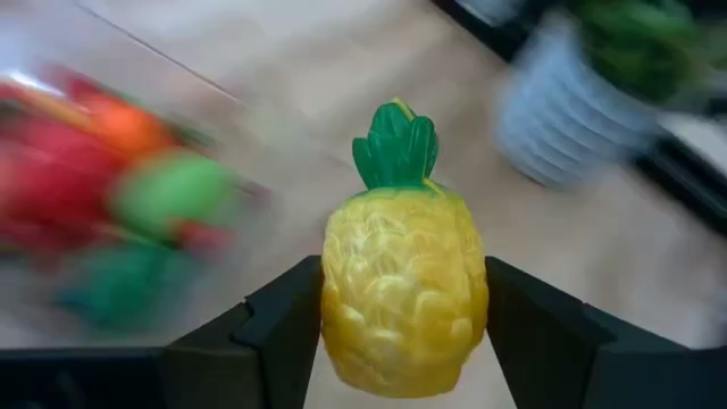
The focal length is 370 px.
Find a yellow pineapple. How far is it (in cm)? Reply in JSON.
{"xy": [404, 288], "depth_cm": 8.6}
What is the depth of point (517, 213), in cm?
36.3
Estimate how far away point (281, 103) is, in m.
0.349
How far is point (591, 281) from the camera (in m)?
0.350
